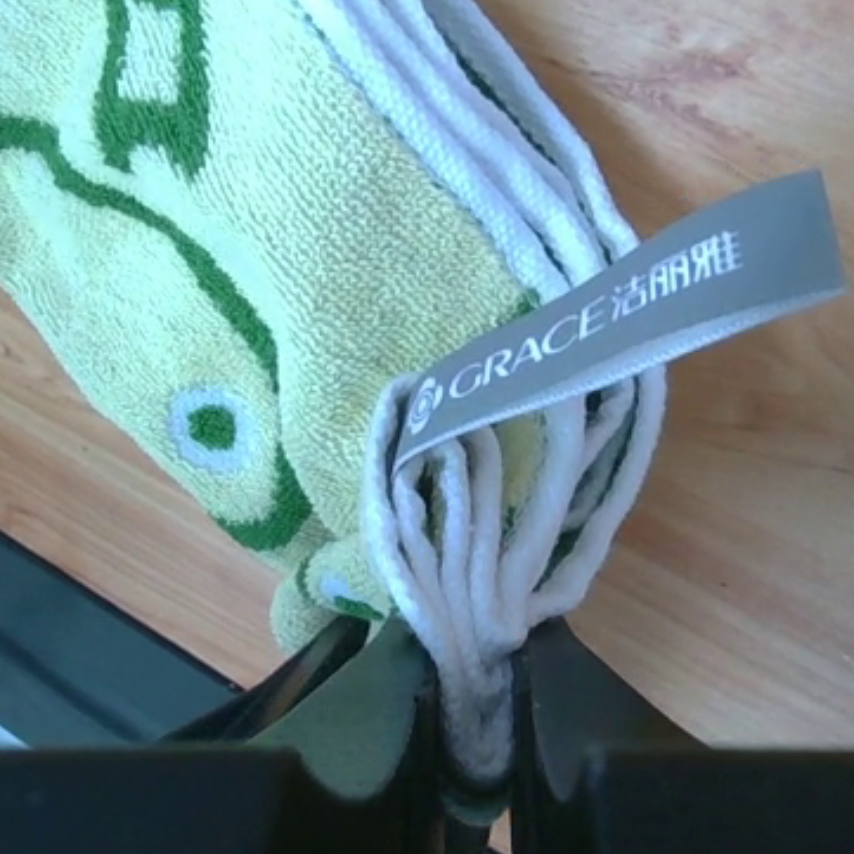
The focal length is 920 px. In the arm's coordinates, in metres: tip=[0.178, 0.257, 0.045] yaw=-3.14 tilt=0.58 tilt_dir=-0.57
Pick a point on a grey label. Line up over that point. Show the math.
Grey label: pixel (748, 259)
Spot straight below the gripper: (566, 488)
Error right in the image ≈ 0.037 m
Error up in the image ≈ 0.066 m
Image right, in the arm's axes = (cos(yaw), sin(yaw)) = (cos(-3.14), sin(-3.14)) = (-1.000, -0.002)
Image up, in the arm's axes = (-sin(yaw), cos(yaw)) = (0.002, -1.000)
Move = error right × image right + error up × image up = 0.037 × (-1.000, -0.002) + 0.066 × (0.002, -1.000) = (-0.037, -0.066) m
Goal = tip + move = (0.178, 0.257) + (-0.037, -0.066) = (0.141, 0.191) m
Distance to move = √((-0.037)² + (-0.066)²) = 0.076 m
Already lined up (within 0.02 m)? 0.076 ≥ 0.02, so no
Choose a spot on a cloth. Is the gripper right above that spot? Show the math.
Cloth: pixel (244, 152)
Spot straight below the gripper: (566, 488)
Error right in the image ≈ -0.047 m
Error up in the image ≈ 0.062 m
Image right, in the arm's axes = (cos(yaw), sin(yaw)) = (cos(-3.14), sin(-3.14)) = (-1.000, -0.002)
Image up, in the arm's axes = (-sin(yaw), cos(yaw)) = (0.002, -1.000)
Move = error right × image right + error up × image up = -0.047 × (-1.000, -0.002) + 0.062 × (0.002, -1.000) = (0.047, -0.062) m
Goal = tip + move = (0.178, 0.257) + (0.047, -0.062) = (0.225, 0.195) m
Distance to move = √(0.047² + (-0.062)²) = 0.078 m
Lined up (within 0.02 m)? 0.078 ≥ 0.02, so no
